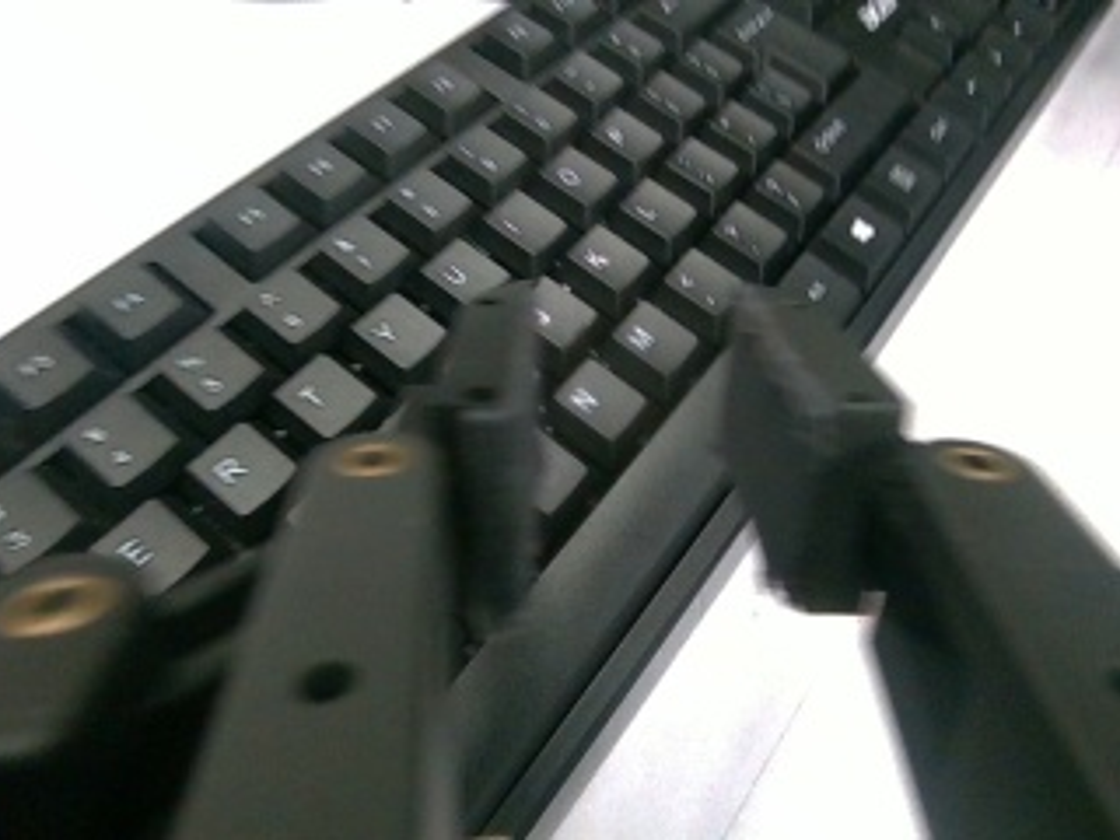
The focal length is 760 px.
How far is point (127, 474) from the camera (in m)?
0.126
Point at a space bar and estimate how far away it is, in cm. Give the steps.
Position in the image: (523, 684)
Edges: (554, 561), (632, 620)
Apparent span = sqrt((632 - 554)**2 + (620 - 561)**2) = 98 px
Physical span ~ 1.6 cm
Distance from the camera = focal length * physical span / apparent span = 760 * 1.6 / 98 = 12.4 cm
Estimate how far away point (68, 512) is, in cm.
12.2
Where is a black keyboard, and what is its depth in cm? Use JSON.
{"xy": [666, 152], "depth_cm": 18.2}
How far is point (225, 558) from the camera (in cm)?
12.4
